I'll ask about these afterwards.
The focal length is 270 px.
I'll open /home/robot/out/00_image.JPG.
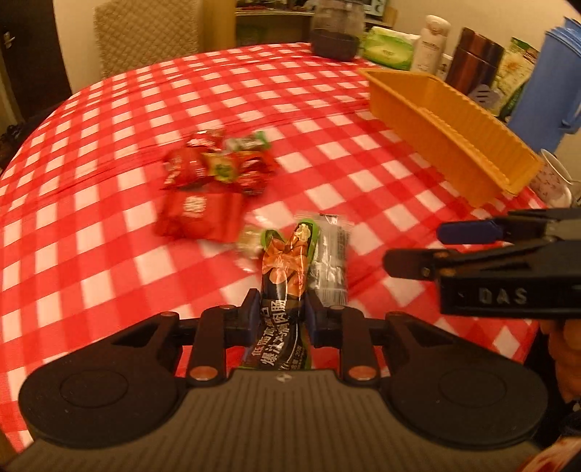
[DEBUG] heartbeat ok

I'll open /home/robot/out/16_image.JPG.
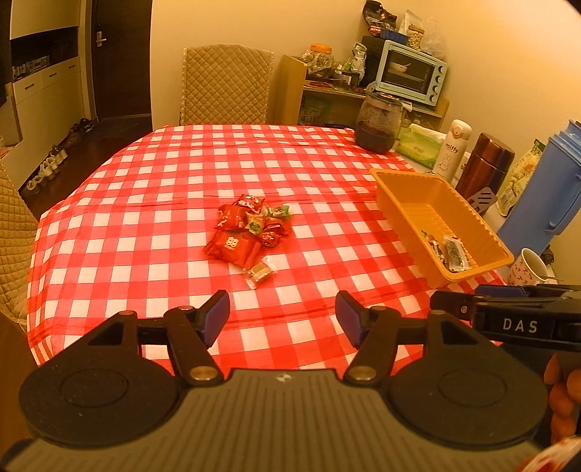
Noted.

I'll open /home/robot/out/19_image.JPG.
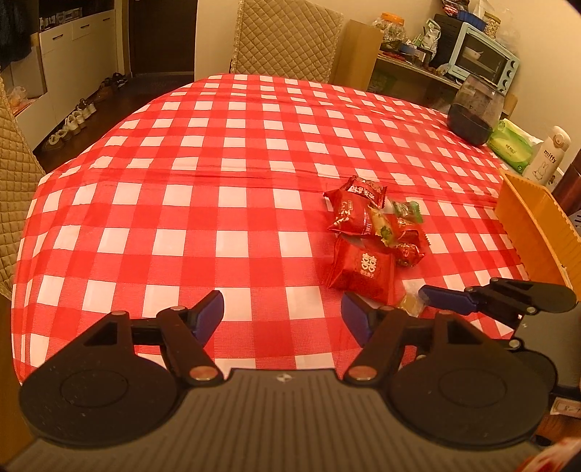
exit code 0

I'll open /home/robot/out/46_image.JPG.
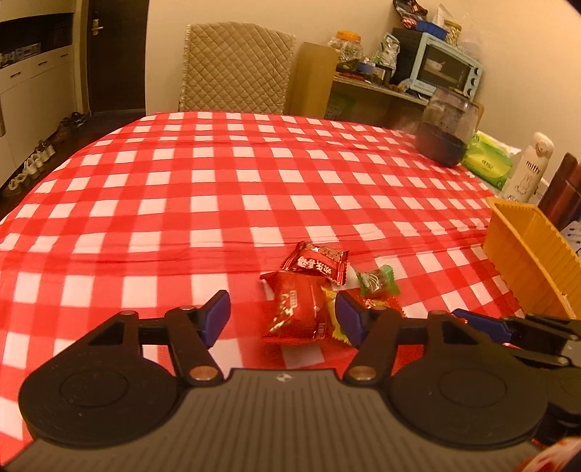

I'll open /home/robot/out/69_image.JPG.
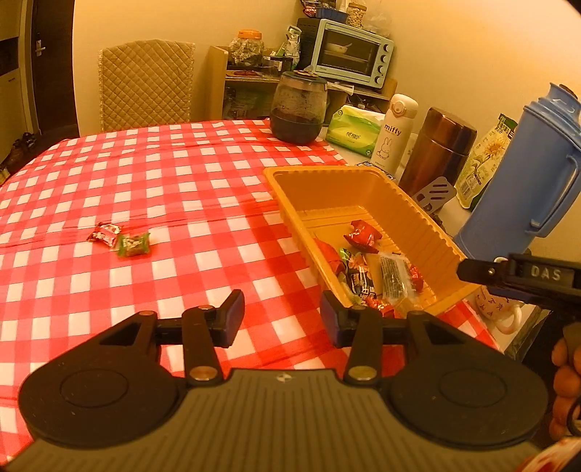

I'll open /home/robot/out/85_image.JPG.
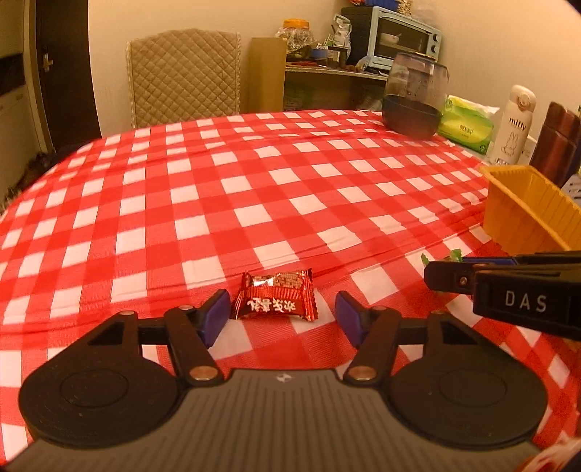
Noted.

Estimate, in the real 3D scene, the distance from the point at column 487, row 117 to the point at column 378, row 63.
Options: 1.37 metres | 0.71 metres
0.71 metres
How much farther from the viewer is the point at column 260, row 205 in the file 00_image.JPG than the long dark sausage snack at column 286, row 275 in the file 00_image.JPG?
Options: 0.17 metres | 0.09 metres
0.09 metres
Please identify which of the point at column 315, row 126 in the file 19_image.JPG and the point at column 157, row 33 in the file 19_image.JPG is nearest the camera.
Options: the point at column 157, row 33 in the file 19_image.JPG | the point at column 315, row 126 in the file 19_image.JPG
the point at column 315, row 126 in the file 19_image.JPG
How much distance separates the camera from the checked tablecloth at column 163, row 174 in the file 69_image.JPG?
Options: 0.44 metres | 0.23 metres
0.44 metres
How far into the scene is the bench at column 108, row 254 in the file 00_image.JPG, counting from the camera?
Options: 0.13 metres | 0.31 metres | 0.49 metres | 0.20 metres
0.20 metres
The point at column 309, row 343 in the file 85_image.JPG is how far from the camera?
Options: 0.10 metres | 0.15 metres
0.15 metres
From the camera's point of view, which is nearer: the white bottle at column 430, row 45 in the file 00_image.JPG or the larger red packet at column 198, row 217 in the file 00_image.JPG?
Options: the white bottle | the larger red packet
the larger red packet
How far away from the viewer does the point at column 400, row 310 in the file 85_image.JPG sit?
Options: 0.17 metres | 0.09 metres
0.17 metres
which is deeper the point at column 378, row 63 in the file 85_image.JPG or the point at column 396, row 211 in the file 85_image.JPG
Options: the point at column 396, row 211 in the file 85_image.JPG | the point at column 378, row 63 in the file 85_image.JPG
the point at column 378, row 63 in the file 85_image.JPG
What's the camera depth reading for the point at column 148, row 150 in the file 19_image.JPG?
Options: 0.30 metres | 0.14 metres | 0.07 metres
0.30 metres
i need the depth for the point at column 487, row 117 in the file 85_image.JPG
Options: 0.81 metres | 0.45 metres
0.45 metres
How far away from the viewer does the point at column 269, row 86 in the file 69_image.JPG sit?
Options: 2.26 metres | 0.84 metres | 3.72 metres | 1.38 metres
1.38 metres
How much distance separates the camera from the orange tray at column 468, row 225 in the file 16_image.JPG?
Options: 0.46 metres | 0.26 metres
0.46 metres
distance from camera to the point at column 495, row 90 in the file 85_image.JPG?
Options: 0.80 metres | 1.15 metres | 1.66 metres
0.80 metres
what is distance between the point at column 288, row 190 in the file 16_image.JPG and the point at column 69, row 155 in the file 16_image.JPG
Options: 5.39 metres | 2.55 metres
2.55 metres
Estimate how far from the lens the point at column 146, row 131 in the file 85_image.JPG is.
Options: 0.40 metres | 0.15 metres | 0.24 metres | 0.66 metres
0.40 metres
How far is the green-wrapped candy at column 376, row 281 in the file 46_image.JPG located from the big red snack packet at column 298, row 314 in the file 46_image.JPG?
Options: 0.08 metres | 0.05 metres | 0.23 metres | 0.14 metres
0.08 metres
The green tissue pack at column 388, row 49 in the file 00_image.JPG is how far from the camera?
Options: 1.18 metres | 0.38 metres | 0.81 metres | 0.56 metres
0.56 metres
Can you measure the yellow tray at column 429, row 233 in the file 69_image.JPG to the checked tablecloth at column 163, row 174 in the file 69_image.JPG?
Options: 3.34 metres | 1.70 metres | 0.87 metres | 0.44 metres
0.44 metres
